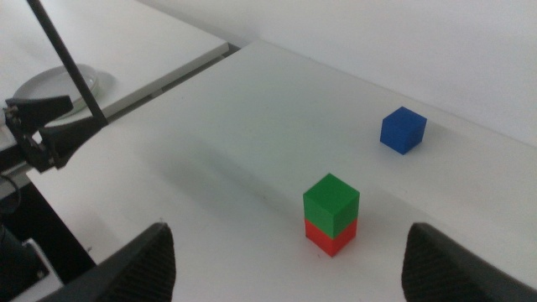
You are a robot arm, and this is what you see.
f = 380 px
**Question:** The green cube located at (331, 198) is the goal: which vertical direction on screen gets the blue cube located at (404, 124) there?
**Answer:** Down

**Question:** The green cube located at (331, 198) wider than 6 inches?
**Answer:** No

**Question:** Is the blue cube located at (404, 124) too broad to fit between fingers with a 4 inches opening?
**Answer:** No

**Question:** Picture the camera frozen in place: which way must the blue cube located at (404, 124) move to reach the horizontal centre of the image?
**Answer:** Left

